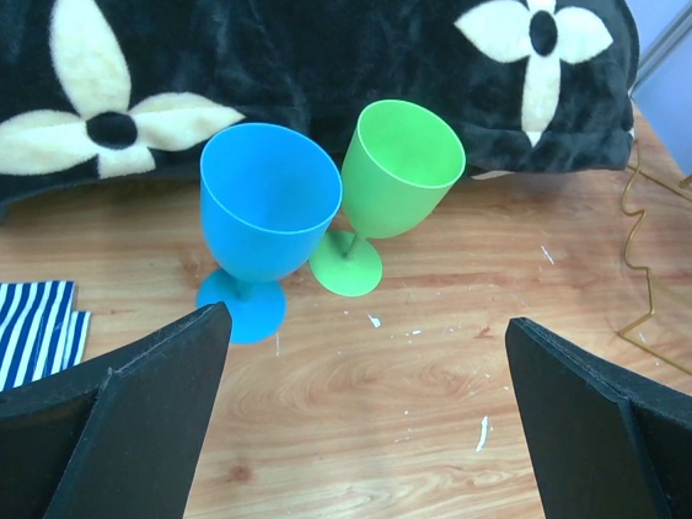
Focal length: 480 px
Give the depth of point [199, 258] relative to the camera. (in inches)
16.9 inches

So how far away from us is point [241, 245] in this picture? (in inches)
11.0 inches

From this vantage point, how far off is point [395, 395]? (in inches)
16.2 inches

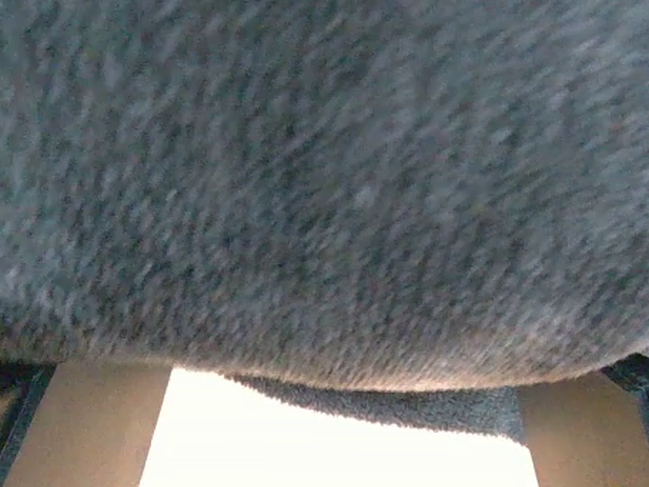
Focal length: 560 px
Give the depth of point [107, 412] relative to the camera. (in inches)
4.3 inches

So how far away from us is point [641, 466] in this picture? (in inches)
3.1 inches

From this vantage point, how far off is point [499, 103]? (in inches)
2.7 inches

